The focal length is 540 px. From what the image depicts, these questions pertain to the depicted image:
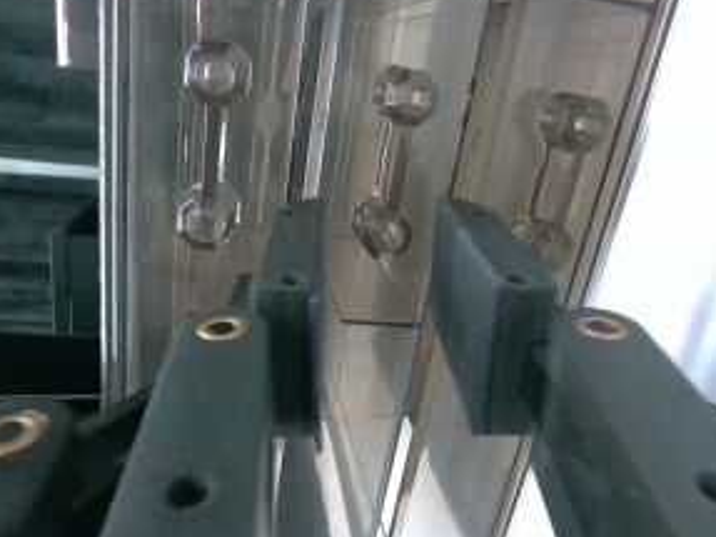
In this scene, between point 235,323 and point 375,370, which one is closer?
point 235,323

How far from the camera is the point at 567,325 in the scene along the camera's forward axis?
0.08 m

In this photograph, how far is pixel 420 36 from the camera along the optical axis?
0.10m

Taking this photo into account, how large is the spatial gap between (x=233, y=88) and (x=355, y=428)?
76mm

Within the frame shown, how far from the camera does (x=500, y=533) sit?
0.483ft

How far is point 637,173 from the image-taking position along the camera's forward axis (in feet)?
0.38

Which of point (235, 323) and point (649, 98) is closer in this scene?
point (235, 323)

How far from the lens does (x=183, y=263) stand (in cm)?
9.9

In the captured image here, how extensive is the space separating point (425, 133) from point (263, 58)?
0.106 feet

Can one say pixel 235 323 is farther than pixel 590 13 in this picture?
No

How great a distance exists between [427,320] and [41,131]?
1868 millimetres

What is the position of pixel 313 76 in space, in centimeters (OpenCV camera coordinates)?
(-0.8, -3.6, 10.0)

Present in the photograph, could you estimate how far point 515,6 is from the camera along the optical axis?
10.2 cm

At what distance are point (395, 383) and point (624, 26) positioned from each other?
8.6 cm

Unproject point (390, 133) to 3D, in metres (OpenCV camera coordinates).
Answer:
(0.006, -0.025, 0.099)

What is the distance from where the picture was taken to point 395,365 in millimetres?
115

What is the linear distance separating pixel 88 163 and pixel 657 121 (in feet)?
5.99

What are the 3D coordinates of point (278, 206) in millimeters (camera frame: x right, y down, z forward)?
(-14, -11, 97)

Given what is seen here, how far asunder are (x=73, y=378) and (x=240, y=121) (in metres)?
1.10

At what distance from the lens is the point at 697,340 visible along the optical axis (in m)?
0.10

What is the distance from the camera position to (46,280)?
1.74 m
